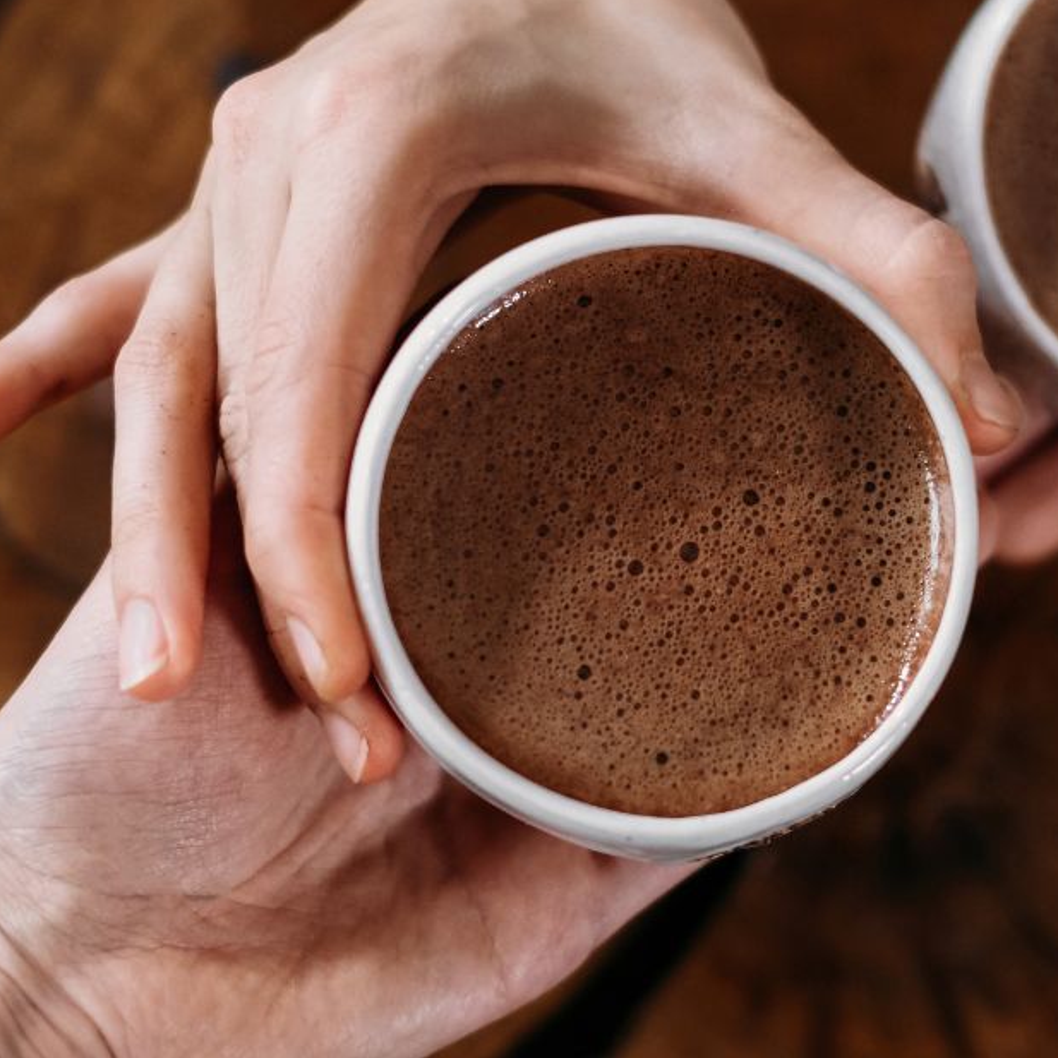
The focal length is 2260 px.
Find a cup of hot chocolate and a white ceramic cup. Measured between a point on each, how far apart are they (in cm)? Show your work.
Cup of hot chocolate: pixel (659, 537), depth ≈ 30.9 cm
White ceramic cup: pixel (511, 781), depth ≈ 28.8 cm
Gap in the image plane ≈ 3.7 cm
Depth gap = 30.9 - 28.8 = 2.1 cm
Straight-line distance = sqrt(gap in the image plane^2 + depth gap^2) = sqrt(3.7^2 + 2.1^2) = 4.3 cm
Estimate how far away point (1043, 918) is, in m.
0.438
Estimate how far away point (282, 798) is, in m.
0.351
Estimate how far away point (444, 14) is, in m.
0.334
